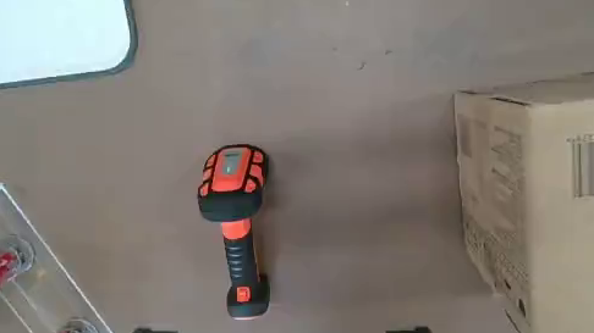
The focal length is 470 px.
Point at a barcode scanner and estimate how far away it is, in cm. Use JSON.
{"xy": [230, 193], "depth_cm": 49.4}
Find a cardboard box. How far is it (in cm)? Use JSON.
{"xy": [581, 168], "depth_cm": 32.5}
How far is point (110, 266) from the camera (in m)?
0.625
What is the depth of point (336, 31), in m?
0.534
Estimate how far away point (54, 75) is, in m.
0.563
